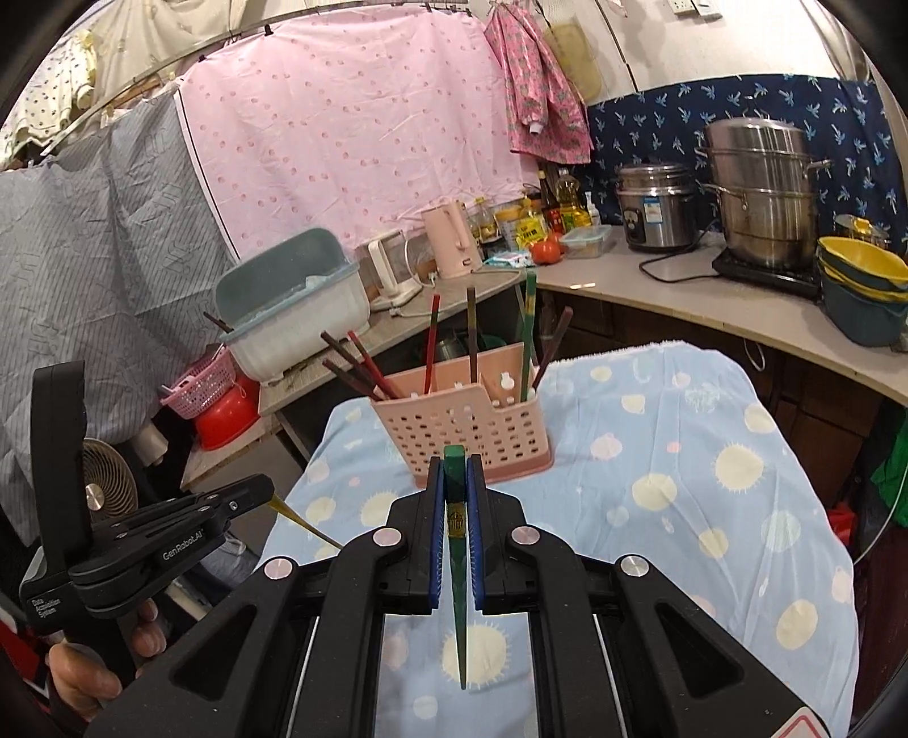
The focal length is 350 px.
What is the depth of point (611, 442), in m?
0.41
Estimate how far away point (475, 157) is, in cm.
116.9
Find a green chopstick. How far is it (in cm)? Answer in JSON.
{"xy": [528, 321], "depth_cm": 31.5}
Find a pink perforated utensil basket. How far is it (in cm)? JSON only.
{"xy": [509, 436], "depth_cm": 39.9}
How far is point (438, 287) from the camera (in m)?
1.08
